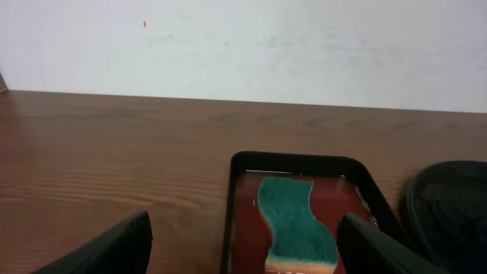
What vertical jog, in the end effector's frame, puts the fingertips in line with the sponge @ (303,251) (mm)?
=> Move 133 mm down.
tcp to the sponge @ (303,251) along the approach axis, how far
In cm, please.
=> 9.6 cm ahead.
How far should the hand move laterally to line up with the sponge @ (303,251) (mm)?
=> It's 57 mm to the right.
